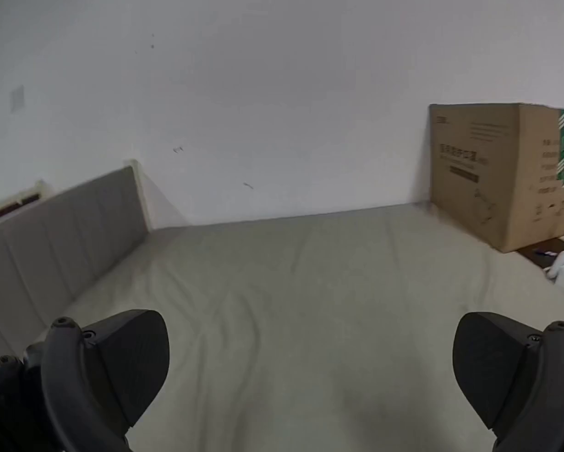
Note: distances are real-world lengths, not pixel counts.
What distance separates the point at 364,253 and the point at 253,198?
2.061 feet

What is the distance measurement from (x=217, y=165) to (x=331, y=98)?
2.047ft

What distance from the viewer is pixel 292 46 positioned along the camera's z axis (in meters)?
0.970

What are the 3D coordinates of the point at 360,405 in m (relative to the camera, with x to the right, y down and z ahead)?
(0.124, 0.319, 0.376)

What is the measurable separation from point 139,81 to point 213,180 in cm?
64.5

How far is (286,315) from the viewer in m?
0.631

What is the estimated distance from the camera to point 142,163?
122.1cm

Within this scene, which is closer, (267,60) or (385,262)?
(385,262)

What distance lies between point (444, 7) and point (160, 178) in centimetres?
171.0

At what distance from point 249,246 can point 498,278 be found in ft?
2.835

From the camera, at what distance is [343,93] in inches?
41.09

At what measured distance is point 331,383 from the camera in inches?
17.04

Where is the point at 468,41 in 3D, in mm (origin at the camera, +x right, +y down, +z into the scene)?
(932, -915, 849)

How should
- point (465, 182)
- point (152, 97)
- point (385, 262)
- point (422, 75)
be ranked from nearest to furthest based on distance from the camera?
point (385, 262)
point (465, 182)
point (422, 75)
point (152, 97)

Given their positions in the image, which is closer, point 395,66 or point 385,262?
point 385,262

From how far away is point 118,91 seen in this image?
3.535 feet

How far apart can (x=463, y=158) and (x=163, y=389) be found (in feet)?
3.973

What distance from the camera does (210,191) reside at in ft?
4.140

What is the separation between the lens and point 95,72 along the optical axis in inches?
40.68

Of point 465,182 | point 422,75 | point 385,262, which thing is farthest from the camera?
point 422,75

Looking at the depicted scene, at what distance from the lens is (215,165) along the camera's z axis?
1.210 m

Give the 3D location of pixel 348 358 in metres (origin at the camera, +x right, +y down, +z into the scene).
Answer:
(0.126, 0.273, 0.481)
